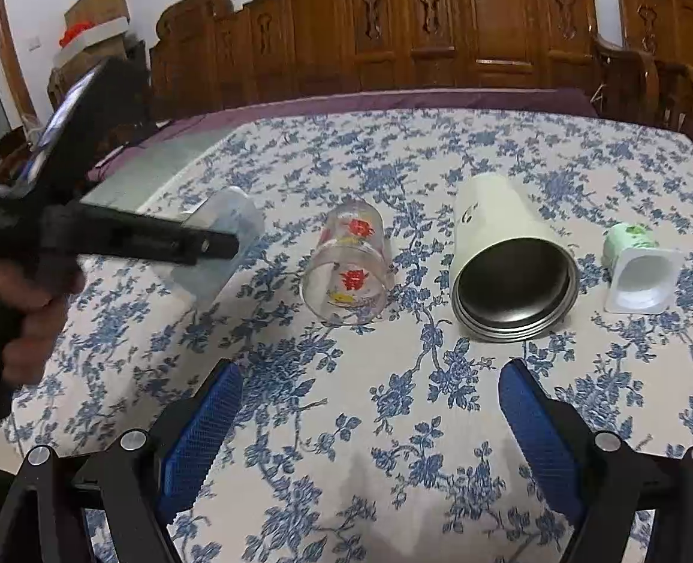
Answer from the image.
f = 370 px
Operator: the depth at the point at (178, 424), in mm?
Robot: About 84 millimetres
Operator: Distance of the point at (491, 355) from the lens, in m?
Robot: About 0.250 metres
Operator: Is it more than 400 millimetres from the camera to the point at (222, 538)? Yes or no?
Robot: No
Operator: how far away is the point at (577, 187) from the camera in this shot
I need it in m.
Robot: About 0.380 metres
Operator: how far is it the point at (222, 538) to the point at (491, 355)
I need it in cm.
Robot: About 22.6 centimetres
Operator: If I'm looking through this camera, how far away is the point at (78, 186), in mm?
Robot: About 140 millimetres
